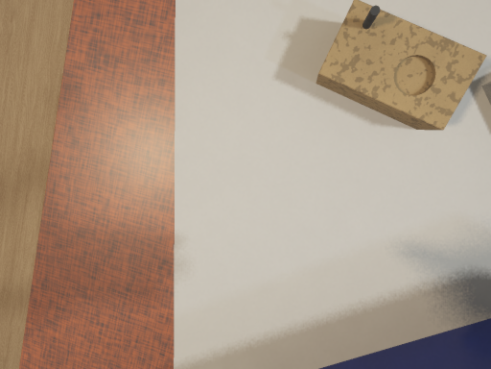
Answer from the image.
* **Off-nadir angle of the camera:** 13 degrees
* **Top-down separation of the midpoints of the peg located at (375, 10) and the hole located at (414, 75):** 4.0 cm
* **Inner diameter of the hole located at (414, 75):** 2.3 cm
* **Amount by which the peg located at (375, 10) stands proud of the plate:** 2.6 cm
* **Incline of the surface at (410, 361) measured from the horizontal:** 90 degrees
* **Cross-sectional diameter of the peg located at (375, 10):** 0.5 cm
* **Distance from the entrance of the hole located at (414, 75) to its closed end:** 0.5 cm
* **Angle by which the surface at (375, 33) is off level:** 1 degree
